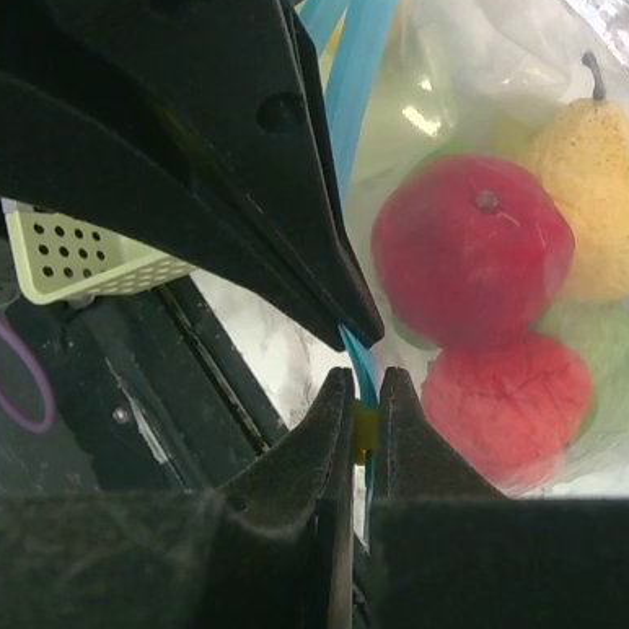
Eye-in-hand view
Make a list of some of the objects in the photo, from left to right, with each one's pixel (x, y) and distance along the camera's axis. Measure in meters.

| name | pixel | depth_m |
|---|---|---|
| red round fruit | [470, 251] | 0.212 |
| red round fruit | [512, 411] | 0.234 |

